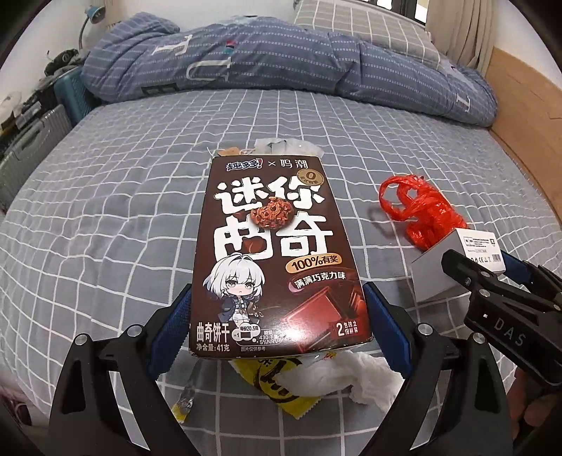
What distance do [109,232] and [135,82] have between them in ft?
2.241

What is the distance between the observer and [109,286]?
0.549 ft

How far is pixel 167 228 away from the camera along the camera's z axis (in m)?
0.221

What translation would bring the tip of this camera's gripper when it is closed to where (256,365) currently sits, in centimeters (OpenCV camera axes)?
(-1.7, 7.0, 1.3)

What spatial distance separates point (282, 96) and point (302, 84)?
90mm

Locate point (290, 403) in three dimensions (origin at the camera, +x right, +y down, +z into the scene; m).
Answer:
(0.009, 0.129, 0.123)

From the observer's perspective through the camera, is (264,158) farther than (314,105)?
No

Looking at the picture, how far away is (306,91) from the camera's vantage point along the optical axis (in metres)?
0.577

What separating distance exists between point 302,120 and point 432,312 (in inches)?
17.11

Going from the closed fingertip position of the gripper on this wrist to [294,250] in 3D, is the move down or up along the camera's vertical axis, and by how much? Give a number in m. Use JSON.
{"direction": "up", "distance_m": 0.024}

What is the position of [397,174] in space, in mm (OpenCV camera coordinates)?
(202, -96, 321)

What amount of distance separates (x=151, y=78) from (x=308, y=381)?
34.14 inches

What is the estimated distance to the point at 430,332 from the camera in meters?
0.064

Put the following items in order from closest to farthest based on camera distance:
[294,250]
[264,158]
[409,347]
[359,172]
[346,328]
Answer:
1. [409,347]
2. [346,328]
3. [294,250]
4. [264,158]
5. [359,172]

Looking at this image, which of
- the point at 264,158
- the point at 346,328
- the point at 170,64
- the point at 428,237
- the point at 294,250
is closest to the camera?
the point at 346,328

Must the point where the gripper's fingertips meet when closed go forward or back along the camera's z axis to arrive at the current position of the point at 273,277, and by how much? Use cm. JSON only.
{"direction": "back", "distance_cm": 2.2}

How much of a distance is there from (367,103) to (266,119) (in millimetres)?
395

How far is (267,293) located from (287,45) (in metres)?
0.656

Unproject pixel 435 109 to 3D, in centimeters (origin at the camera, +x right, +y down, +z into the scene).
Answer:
(60.0, -46.4, 56.8)

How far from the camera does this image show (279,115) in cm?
44.2

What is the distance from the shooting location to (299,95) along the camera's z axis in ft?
1.785

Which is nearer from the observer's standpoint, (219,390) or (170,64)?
(219,390)

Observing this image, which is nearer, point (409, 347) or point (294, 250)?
point (409, 347)

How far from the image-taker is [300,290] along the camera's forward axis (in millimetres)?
104

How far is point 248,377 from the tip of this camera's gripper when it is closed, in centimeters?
8.1

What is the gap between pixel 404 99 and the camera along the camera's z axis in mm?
540

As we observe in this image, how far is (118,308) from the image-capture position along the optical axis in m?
0.155
